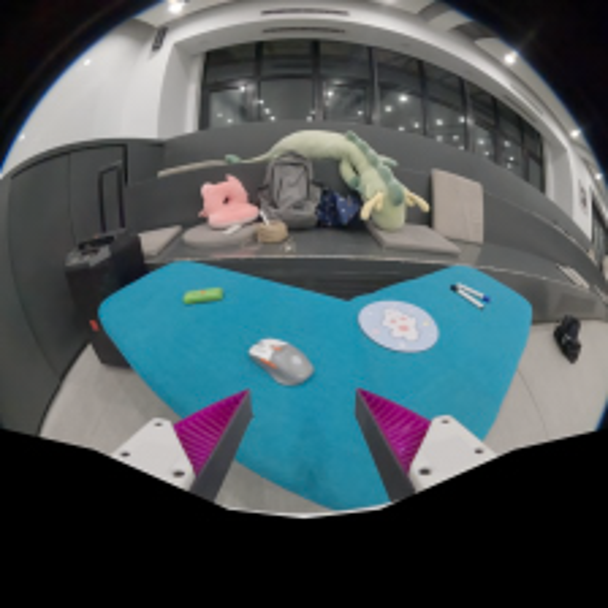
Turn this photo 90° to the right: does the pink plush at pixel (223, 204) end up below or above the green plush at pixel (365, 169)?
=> above
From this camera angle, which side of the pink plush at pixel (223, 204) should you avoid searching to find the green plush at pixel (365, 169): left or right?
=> left
